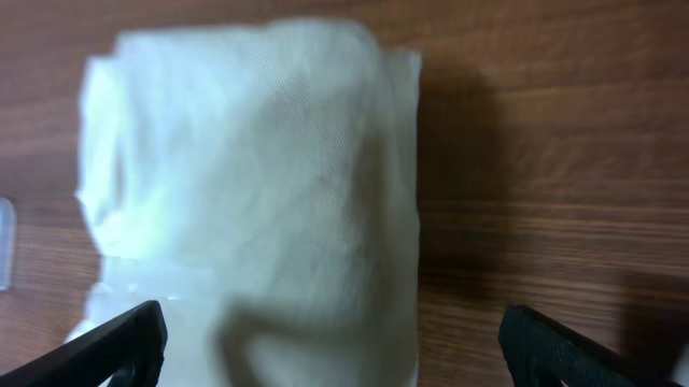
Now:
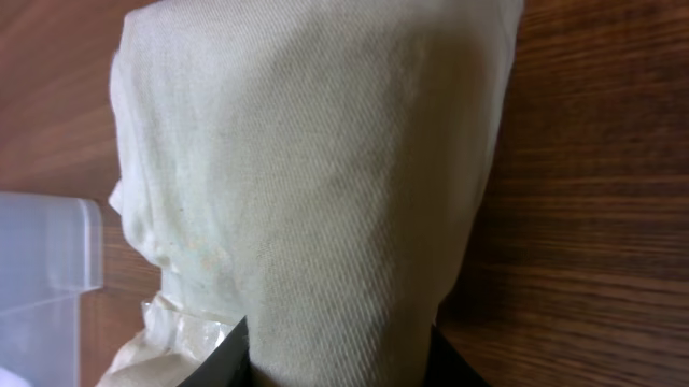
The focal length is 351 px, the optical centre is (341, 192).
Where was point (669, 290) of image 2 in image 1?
[474, 278]
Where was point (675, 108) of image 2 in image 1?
[482, 157]
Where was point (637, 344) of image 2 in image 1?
[456, 315]
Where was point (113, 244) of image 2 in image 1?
[26, 244]
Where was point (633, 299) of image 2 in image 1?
[455, 284]
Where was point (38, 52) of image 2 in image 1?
out of view
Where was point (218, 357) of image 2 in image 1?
on the gripper
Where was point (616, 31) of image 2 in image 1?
[453, 102]
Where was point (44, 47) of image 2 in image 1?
out of view
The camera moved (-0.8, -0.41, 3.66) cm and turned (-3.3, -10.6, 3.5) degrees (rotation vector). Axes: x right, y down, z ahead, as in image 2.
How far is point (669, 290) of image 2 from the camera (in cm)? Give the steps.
In image 1: (474, 278)
Lens distortion: small
Without the rotation = (474, 278) rotated by (3.3, 10.6, -3.5) degrees = (558, 253)
Parallax in x = 558 − 669 = -111 px
Pixels from centre = 558 − 341 = 217 px
Depth = (focal length × move right − pixels from centre × move ahead) / parallax = (351 × (-0.8) − 217 × 3.66) / (-111) = (-280.8 − 794.22) / (-111) = -1075.02 / (-111) = 9.7 cm
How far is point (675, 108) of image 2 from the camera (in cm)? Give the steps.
In image 1: (482, 157)
Lens distortion: small
Without the rotation = (482, 157) rotated by (3.3, 10.6, -3.5) degrees = (563, 120)
Parallax in x = 563 − 675 = -112 px
Pixels from centre = 563 − 341 = 222 px
Depth = (focal length × move right − pixels from centre × move ahead) / parallax = (351 × (-0.8) − 222 × 3.66) / (-112) = (-280.8 − 812.52) / (-112) = -1093.32 / (-112) = 9.8 cm
